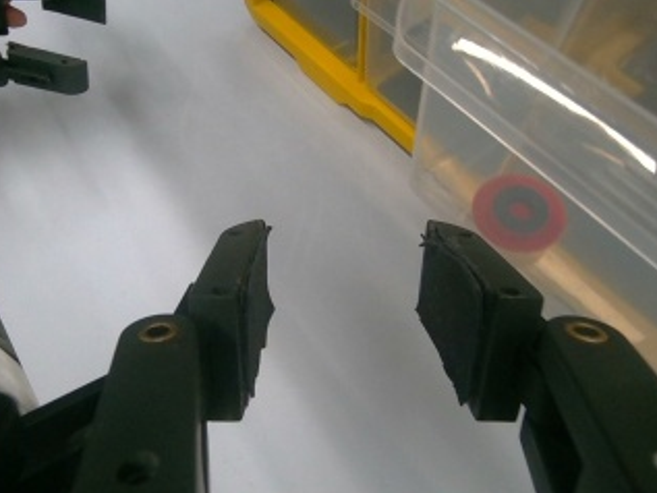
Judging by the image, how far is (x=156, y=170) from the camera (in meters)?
0.32

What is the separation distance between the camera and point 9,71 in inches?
9.70

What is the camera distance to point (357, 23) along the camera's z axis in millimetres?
279

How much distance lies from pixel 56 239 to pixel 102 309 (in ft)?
0.22

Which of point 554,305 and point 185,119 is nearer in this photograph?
point 554,305

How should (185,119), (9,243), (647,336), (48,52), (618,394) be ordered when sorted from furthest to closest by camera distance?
1. (185,119)
2. (9,243)
3. (48,52)
4. (647,336)
5. (618,394)

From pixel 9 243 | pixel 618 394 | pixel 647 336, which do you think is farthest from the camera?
pixel 9 243

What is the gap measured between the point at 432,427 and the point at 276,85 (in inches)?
10.46

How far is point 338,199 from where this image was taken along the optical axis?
0.996 feet

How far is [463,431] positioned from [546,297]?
93 millimetres

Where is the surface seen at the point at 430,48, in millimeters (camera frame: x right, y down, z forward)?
(48, -94, 216)

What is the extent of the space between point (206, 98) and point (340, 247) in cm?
16.7

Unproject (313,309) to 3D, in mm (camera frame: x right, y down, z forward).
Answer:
(-9, 38, 270)

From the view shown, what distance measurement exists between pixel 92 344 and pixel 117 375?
235 mm

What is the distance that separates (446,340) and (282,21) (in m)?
0.33

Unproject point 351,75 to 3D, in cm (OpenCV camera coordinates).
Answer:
(1.6, -12.1, 31.9)

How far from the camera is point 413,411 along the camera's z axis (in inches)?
9.59

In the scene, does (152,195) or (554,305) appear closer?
(554,305)

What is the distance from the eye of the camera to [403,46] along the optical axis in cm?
23.1

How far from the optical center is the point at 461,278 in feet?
0.29

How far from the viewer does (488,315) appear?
0.256 feet

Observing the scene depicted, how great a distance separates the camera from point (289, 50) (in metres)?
0.35

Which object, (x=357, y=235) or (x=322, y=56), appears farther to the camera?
(x=322, y=56)
